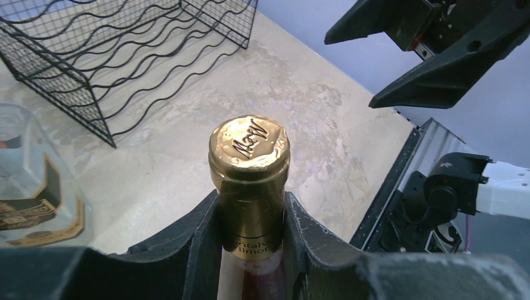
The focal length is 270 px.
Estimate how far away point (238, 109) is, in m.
0.52
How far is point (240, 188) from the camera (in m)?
0.10
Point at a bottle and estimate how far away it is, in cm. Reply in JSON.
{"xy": [249, 155], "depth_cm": 9.6}
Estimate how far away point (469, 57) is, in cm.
21.1
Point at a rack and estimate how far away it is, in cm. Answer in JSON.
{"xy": [94, 48], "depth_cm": 49.9}
